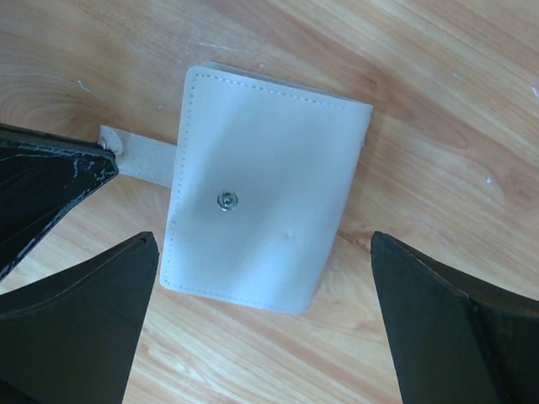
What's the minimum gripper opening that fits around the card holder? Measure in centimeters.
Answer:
approximately 7.6 cm
